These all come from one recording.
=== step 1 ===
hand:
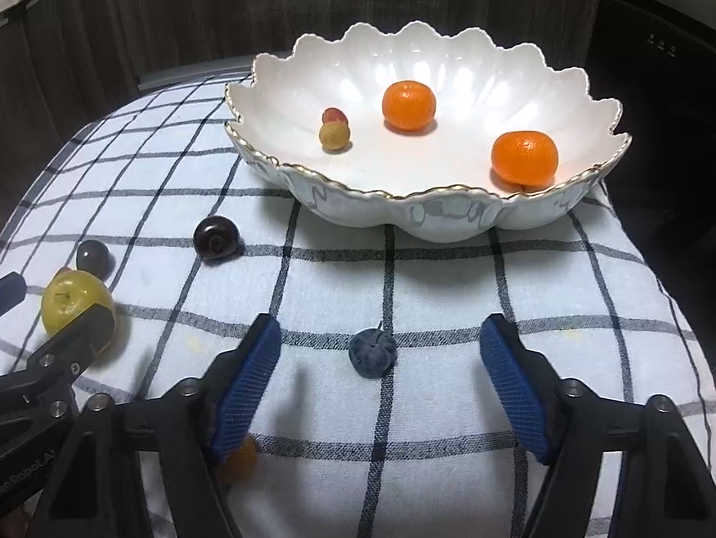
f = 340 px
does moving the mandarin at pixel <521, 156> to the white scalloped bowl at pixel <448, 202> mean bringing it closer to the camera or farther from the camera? closer
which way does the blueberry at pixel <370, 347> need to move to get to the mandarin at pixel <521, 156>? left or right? right
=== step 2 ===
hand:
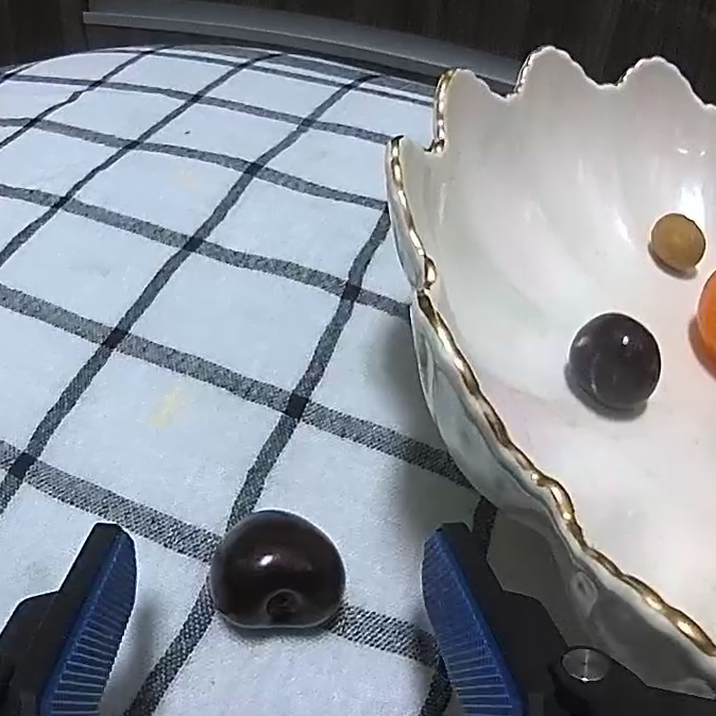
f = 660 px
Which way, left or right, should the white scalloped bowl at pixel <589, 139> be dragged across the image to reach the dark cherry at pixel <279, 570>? left
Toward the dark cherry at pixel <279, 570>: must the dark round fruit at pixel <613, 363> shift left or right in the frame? left
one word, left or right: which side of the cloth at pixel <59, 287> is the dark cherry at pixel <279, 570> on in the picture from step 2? right
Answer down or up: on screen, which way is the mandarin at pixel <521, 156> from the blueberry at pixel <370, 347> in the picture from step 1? up
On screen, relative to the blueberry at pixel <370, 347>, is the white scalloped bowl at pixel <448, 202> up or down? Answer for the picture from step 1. up
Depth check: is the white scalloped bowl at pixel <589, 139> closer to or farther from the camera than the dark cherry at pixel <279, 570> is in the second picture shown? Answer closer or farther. farther
